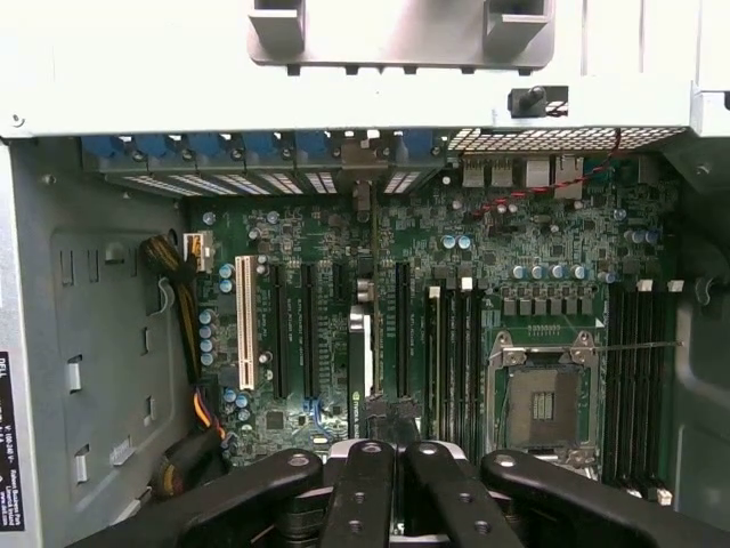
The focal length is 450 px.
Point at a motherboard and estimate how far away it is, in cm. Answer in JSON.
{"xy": [472, 299], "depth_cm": 29.4}
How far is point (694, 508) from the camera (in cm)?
29.3
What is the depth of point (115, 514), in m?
0.206
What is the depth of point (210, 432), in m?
0.249
